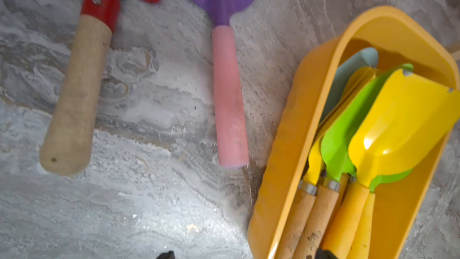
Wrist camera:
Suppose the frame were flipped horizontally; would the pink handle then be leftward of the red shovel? yes
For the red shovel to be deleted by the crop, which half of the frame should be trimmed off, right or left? left
